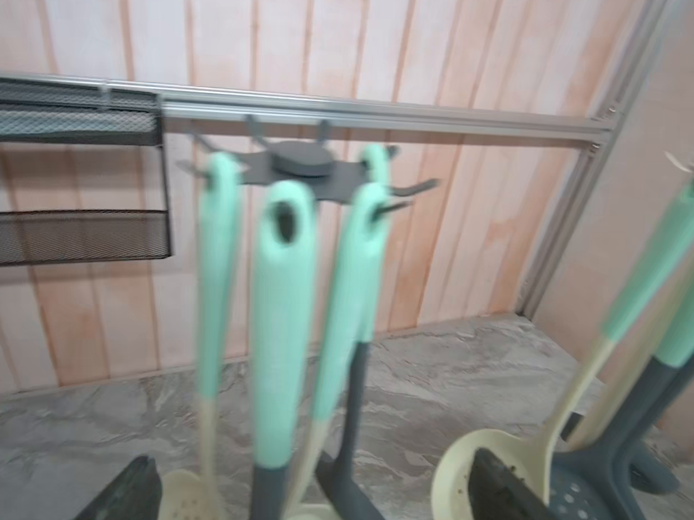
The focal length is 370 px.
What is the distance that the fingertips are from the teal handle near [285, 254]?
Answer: roughly 5.6 cm
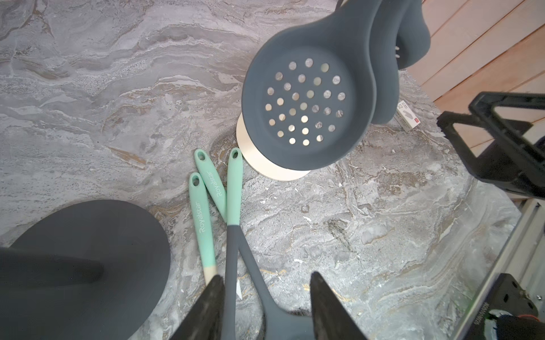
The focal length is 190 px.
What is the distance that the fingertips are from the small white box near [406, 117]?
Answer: roughly 41.4 cm
